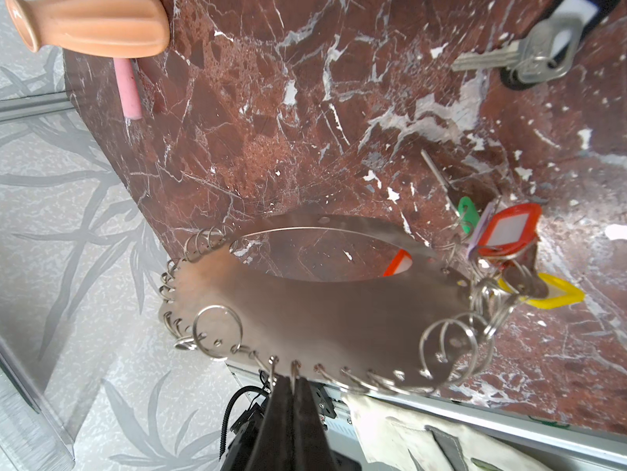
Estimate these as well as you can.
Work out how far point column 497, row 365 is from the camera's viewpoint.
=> 24.8 cm
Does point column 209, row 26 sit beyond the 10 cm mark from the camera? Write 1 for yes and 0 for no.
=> 1
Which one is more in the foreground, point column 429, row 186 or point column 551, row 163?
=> point column 551, row 163
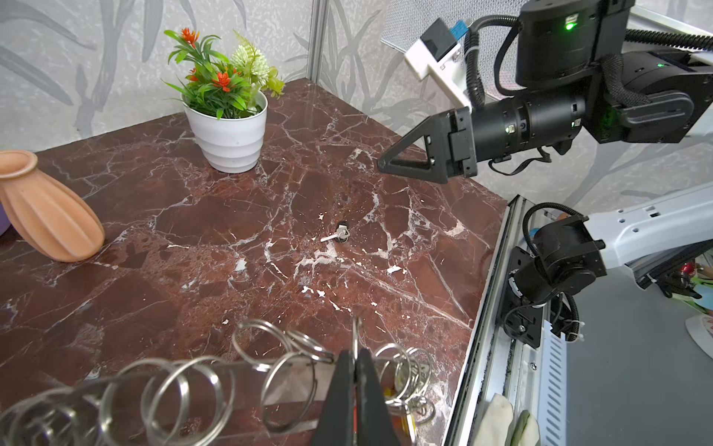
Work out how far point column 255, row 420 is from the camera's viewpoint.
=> 26.5 cm
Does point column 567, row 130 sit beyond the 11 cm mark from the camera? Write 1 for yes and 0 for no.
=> 1
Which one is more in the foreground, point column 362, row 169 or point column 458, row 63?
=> point column 458, row 63
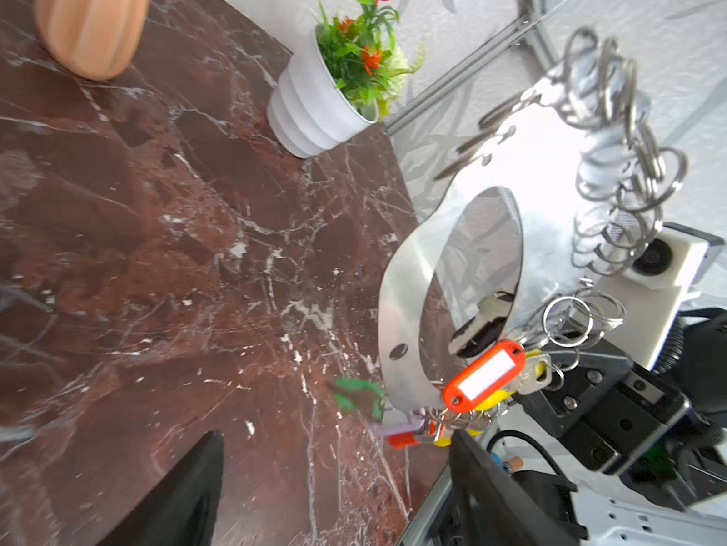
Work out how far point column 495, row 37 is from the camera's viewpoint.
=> 72.8 cm
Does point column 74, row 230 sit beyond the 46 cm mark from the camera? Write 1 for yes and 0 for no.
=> 0
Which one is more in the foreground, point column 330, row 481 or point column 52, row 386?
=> point column 52, row 386
